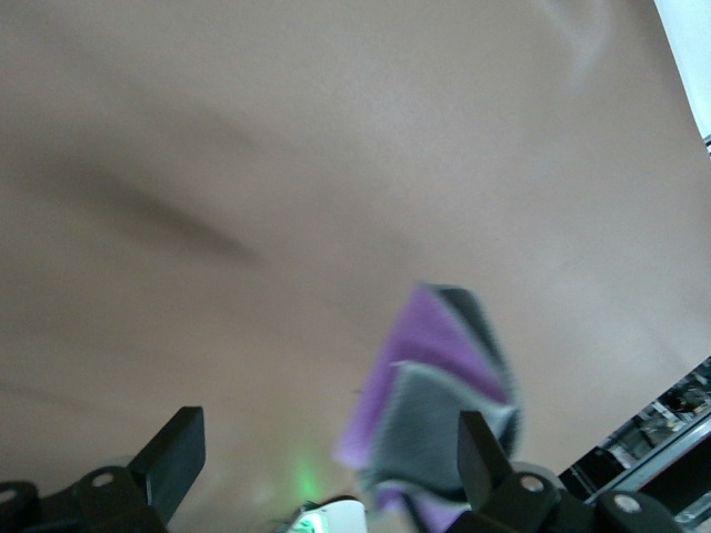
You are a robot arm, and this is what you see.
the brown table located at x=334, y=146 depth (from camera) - 48.2 cm
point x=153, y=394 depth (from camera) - 58.5 cm
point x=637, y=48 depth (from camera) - 54.4 cm
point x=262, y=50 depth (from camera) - 40.8 cm
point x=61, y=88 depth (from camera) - 37.2 cm
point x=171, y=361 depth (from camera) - 56.5 cm
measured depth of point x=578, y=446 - 117.7 cm
